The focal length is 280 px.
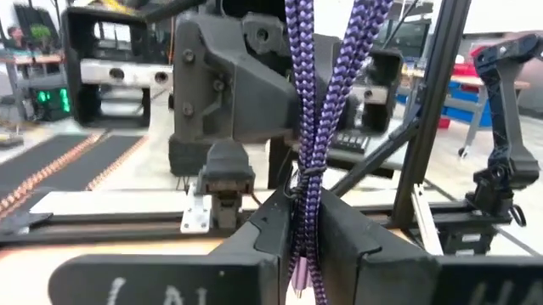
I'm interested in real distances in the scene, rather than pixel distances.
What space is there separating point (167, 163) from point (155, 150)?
16.01 inches

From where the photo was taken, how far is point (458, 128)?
511.8 cm

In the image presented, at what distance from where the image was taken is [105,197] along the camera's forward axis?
59.4 cm

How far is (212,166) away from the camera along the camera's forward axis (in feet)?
1.55

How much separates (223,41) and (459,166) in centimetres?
405.7

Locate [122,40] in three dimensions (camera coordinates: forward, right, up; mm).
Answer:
(131, -71, 53)

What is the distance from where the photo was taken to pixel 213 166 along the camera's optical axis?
47.1 centimetres

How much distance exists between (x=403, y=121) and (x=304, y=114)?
1.596 ft

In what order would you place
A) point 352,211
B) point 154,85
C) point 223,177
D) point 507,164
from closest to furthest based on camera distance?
point 352,211 < point 154,85 < point 223,177 < point 507,164

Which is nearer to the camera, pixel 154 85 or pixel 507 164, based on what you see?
pixel 154 85

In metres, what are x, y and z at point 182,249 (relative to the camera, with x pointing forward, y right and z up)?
(0.470, -0.153, -0.166)

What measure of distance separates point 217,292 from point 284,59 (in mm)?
139

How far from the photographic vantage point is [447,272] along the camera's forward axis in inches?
1.33

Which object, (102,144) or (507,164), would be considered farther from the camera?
(102,144)

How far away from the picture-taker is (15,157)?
2642mm

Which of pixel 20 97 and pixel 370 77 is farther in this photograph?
pixel 20 97

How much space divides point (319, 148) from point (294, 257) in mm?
38

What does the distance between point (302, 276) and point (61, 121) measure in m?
4.68

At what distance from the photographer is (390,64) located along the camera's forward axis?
0.555 feet

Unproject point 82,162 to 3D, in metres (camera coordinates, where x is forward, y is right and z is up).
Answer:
(2.637, -1.825, -0.098)

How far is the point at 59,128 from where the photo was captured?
3495 millimetres

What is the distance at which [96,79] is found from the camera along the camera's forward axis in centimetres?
12.9

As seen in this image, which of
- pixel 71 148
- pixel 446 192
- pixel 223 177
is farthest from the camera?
pixel 71 148
